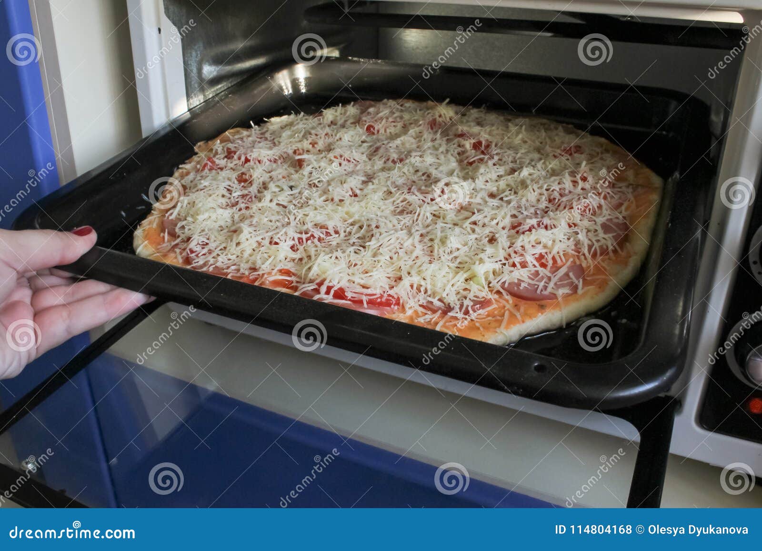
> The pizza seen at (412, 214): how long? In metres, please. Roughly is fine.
0.30
